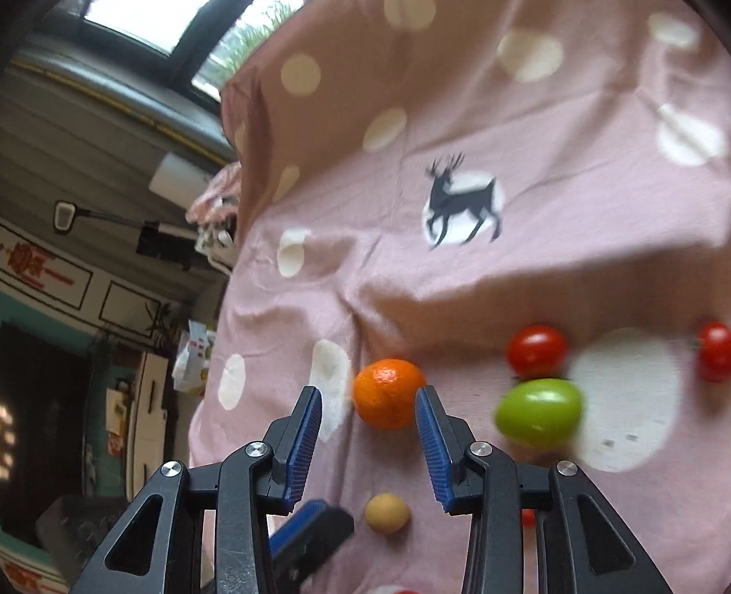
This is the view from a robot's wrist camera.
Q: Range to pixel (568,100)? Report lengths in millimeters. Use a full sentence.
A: Along the camera's viewing axis, pixel (568,100) is 159 millimeters out.
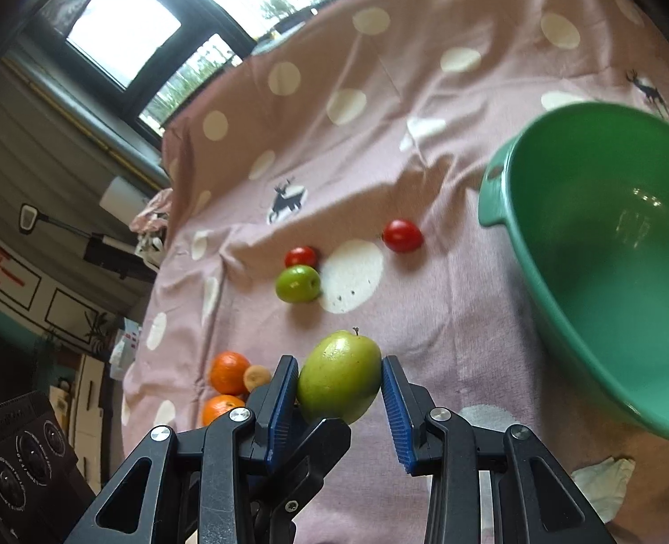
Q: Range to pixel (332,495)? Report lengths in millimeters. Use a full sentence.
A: Along the camera's viewing axis, pixel (332,495) is 143 millimeters out.
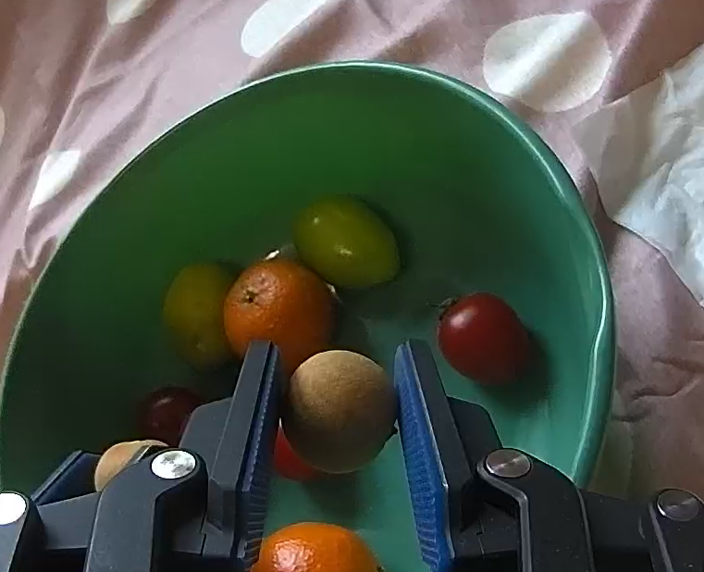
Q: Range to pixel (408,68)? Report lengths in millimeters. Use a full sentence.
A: Along the camera's viewing axis, pixel (408,68) is 162 millimeters out.
